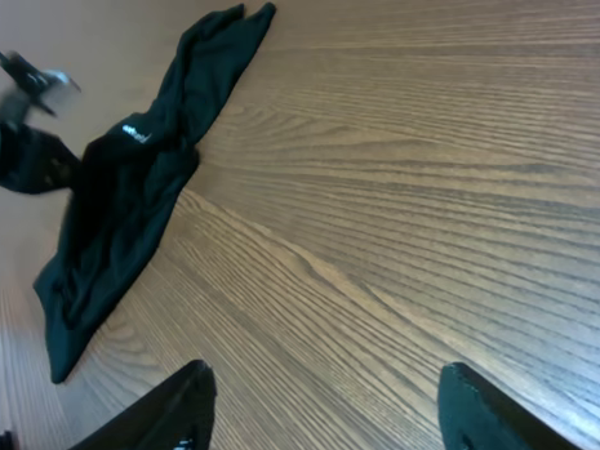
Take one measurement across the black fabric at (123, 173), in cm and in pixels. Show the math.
True size ~ 13.4 cm
Edge pixels: (84, 153), (175, 199)
Size in pixels = sqrt((175 - 84)**2 + (199 - 153)**2) = 102 px
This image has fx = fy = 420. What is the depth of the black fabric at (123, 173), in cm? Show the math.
Depth = focal length * true size / size in pixels = 420 * 13.4 / 102 = 55.2 cm
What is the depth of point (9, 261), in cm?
79.5
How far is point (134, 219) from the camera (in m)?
0.52
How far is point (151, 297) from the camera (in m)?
0.46
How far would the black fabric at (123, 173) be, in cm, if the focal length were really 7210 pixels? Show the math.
Depth = focal length * true size / size in pixels = 7210 * 13.4 / 102 = 947.2 cm
